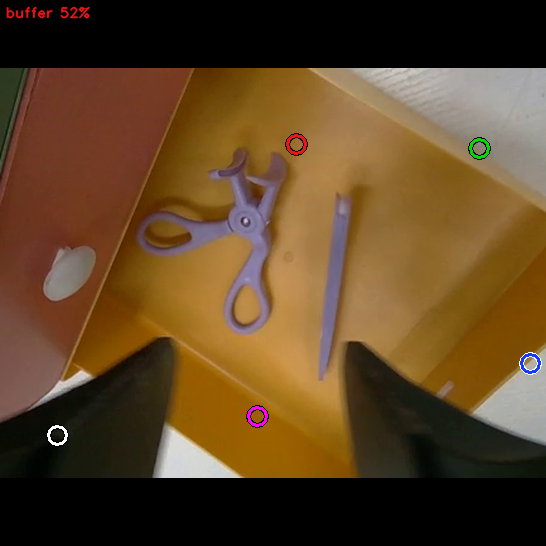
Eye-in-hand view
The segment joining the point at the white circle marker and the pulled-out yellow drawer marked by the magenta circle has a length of 21.4 cm.
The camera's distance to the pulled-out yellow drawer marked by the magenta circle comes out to 28.0 cm.
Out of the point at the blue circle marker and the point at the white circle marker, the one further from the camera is the point at the blue circle marker.
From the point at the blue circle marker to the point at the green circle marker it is 10.7 cm.
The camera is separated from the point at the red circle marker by 23.5 cm.
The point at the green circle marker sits 21.4 cm from the camera.
